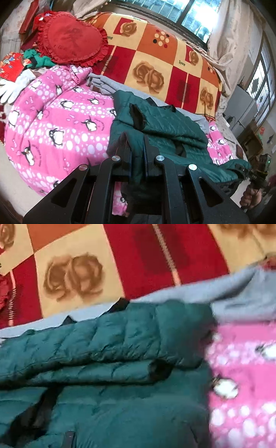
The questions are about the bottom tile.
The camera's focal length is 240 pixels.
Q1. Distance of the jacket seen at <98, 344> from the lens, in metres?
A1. 0.296m

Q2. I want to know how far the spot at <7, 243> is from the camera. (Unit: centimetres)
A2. 72.4cm

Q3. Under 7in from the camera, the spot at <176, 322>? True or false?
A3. false

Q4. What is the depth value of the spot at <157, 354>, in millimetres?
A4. 265mm

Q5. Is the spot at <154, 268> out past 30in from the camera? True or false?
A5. false

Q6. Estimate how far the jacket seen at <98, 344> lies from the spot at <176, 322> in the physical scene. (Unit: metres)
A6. 0.101m

